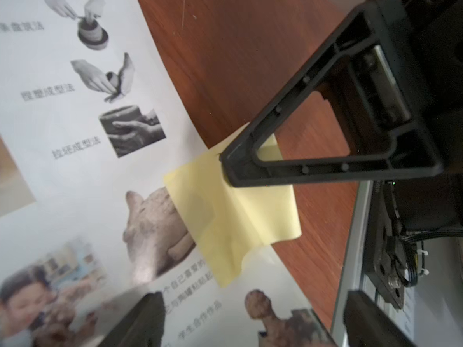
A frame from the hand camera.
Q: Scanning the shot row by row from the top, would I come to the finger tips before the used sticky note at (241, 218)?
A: No.
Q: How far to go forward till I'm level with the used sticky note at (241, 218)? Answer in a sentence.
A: Projected onto the approach axis, the distance from the fingertips to the used sticky note at (241, 218) comes to 39 mm.
